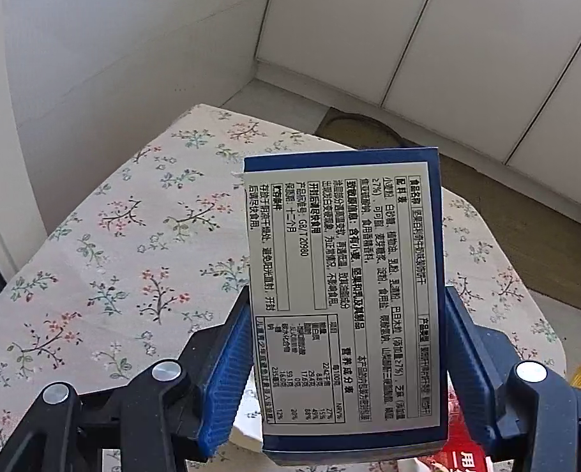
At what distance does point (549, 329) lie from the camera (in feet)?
1.415

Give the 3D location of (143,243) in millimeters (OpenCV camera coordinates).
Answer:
(-154, 10, 393)

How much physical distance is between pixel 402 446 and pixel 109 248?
1.165ft

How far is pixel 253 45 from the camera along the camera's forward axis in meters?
1.017

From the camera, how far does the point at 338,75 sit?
1.019 m

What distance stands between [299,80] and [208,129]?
25.93 inches

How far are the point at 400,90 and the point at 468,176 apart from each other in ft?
1.087

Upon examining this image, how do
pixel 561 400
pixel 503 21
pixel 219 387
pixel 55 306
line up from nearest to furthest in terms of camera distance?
1. pixel 561 400
2. pixel 219 387
3. pixel 55 306
4. pixel 503 21

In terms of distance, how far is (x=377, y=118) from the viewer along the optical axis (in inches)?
42.69

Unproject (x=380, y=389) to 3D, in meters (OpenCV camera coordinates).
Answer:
(0.024, 0.044, 0.104)

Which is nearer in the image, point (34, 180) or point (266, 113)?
point (34, 180)

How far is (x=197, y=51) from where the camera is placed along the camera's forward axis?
0.756m

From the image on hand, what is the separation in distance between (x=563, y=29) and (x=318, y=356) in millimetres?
1007

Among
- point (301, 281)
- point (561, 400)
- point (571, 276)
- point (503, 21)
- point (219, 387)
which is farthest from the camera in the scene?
point (571, 276)

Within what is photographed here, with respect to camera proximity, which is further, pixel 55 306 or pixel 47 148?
pixel 47 148

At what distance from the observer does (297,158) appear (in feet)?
0.358

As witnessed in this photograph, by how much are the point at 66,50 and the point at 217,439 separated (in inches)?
20.47

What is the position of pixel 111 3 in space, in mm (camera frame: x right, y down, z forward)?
(-267, -313, 444)

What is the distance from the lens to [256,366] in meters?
0.110

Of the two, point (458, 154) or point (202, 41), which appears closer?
point (202, 41)

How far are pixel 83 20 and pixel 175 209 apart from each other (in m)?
0.290

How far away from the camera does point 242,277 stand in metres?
0.395

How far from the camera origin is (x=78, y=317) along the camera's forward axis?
32.2cm
